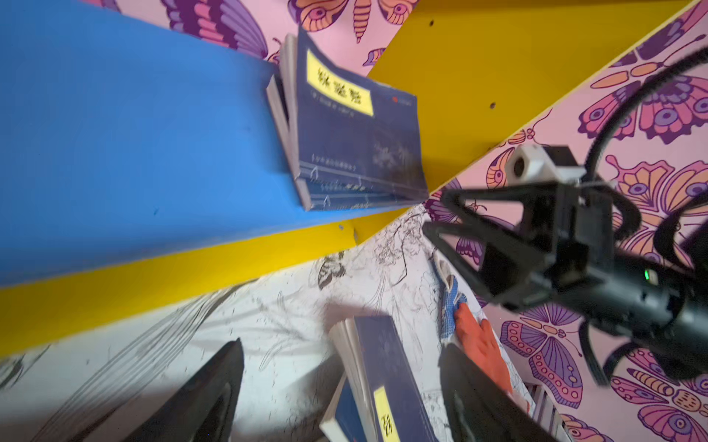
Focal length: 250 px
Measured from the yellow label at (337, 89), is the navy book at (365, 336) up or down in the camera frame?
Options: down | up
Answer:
down
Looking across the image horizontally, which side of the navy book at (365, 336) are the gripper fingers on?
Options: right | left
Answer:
left
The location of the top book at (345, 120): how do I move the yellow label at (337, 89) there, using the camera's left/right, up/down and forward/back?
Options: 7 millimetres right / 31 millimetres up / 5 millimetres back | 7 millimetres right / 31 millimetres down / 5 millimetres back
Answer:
7 millimetres right / 31 millimetres down / 5 millimetres back
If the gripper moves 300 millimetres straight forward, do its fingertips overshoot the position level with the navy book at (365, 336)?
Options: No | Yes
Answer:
Yes
